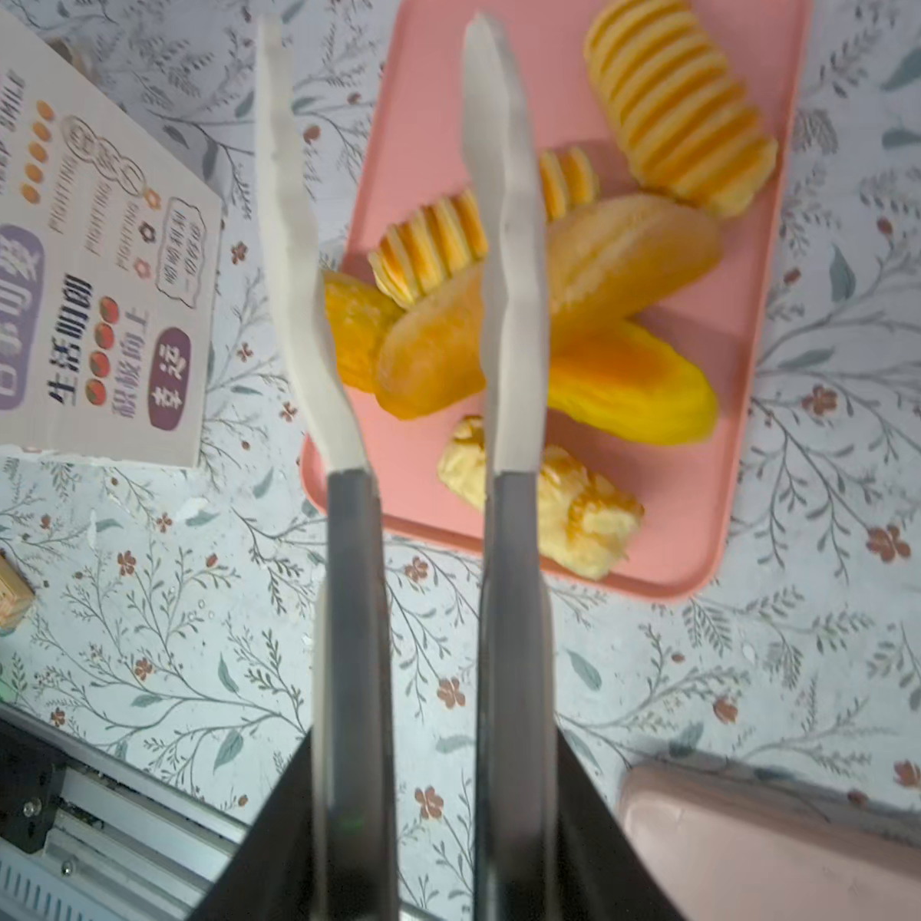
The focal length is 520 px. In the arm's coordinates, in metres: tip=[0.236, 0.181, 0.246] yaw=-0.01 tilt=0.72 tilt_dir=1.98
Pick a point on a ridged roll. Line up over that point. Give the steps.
Ridged roll: pixel (681, 120)
Spot straight below the gripper: (430, 741)
Gap right in the picture: about 0.082 m
Gap up in the picture: about 0.249 m
Picture right, in the arm's axes = (cos(yaw), sin(yaw)) = (cos(-0.01), sin(-0.01)) = (1.000, -0.010)
Picture up, in the arm's axes = (-sin(yaw), cos(yaw)) = (0.010, 1.000)
Move = gap right * picture right + gap up * picture up = 0.082 * (1.000, -0.010) + 0.249 * (0.010, 1.000) = (0.084, 0.248) m
New position = tip + move = (0.236, 0.181) + (0.084, 0.248) = (0.320, 0.429) m
Length of the move = sqrt(0.084^2 + 0.248^2) = 0.262 m
Lined up already (within 0.02 m)? 0.262 >= 0.02, so no
